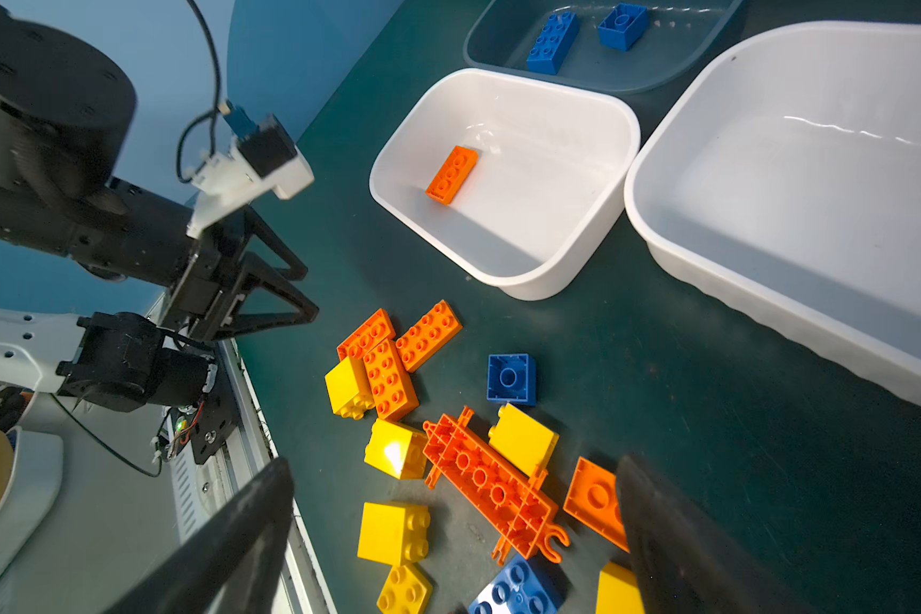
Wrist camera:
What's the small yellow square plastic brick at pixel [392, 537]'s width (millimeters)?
Just about 48 millimeters.
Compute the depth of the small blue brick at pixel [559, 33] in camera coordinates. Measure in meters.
That's 0.393 meters.
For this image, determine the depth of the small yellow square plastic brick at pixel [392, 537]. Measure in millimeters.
It's roughly 253 millimeters from the lens.
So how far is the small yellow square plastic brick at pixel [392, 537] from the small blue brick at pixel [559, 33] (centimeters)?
Looks like 47.1 centimeters.
